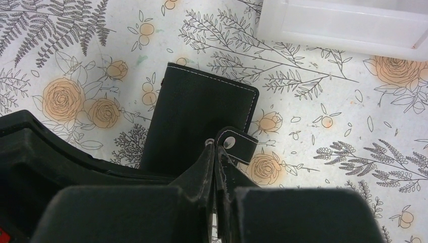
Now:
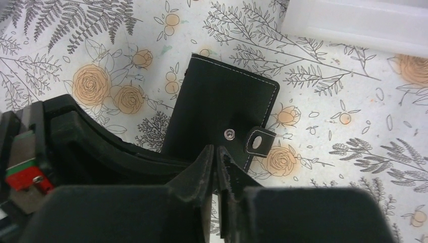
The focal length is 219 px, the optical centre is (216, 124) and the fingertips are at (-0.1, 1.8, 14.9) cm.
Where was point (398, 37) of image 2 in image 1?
[371, 39]
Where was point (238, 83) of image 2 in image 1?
[217, 90]
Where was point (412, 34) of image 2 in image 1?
[384, 35]
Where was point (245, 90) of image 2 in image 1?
[223, 97]
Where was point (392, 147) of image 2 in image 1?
[375, 148]
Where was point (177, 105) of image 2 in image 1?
[154, 116]
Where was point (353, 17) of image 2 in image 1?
[326, 20]
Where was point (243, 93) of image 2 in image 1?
[222, 101]
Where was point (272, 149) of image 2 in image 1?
[255, 157]
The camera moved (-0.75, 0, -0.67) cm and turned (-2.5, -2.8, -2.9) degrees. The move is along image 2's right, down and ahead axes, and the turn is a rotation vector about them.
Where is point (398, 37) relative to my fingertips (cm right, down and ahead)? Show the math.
Same point in image 1: (371, 39)
Lens distortion: small
Corrected for the turn = (371, 39) rotated by (2.5, 2.8, 2.9) degrees = (395, 33)
Parallax in y = 33 − 37 = -4 px, too small to triangulate
Depth by eye ≈ 14.4 cm
Right of the camera ≈ 12.2 cm
Down from the camera ≈ -5.7 cm
From the fingertips = (right, down, depth) − fingertips = (12.2, -5.7, 14.4) − (-0.1, 1.8, 14.9) = (12.3, -7.5, -0.5) cm
Would closing now pinch that exact spot? no
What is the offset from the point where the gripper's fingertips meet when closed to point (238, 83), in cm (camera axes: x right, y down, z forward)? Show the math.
Same point in image 1: (217, 90)
Lens distortion: small
Corrected for the turn = (217, 90) rotated by (2.5, 2.8, 2.9) degrees = (230, 80)
Parallax in x = 230 − 238 = -8 px, too small to triangulate
Depth by eye ≈ 17.1 cm
Right of the camera = (x − centre x) × depth ÷ focal length = (238 − 216) × 17.1 ÷ 219 = 1.7 cm
Down from the camera = (y − centre y) × depth ÷ focal length = (83 − 124) × 17.1 ÷ 219 = -3.2 cm
From the fingertips = (right, down, depth) − fingertips = (1.7, -3.2, 17.1) − (-0.1, 1.8, 14.9) = (1.8, -5.0, 2.2) cm
Would closing now pinch that exact spot? no
